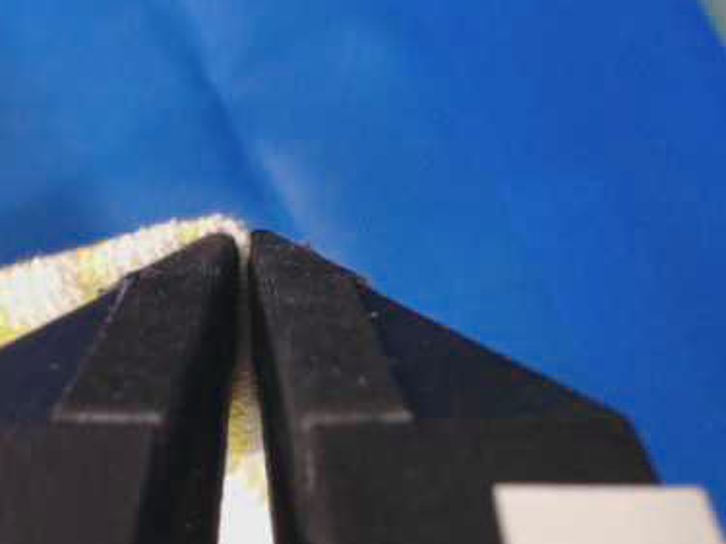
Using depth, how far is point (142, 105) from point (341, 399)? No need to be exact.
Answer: 22 cm
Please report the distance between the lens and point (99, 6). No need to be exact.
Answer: 31 cm
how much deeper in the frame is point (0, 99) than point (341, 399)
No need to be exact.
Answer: 20 cm
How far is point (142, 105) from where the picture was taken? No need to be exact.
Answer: 30 cm
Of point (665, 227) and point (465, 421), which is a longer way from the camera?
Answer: point (665, 227)
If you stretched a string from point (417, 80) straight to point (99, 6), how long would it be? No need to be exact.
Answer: 8 cm
